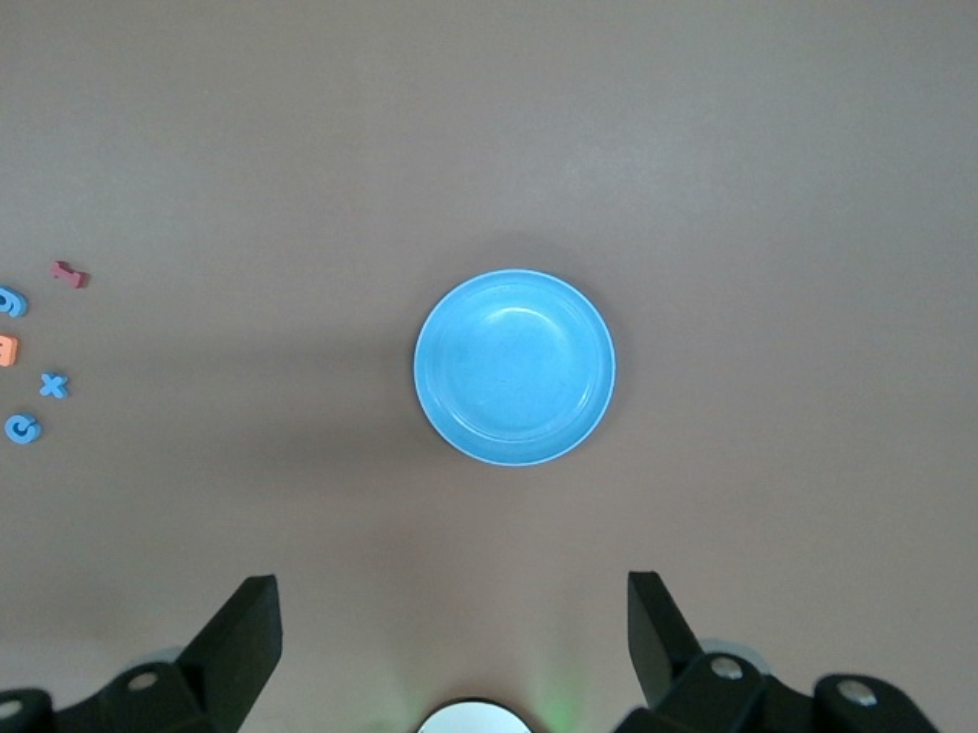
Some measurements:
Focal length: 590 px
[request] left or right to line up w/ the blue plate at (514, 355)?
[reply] I'm going with right.
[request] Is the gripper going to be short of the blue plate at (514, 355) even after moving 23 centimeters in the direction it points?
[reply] yes
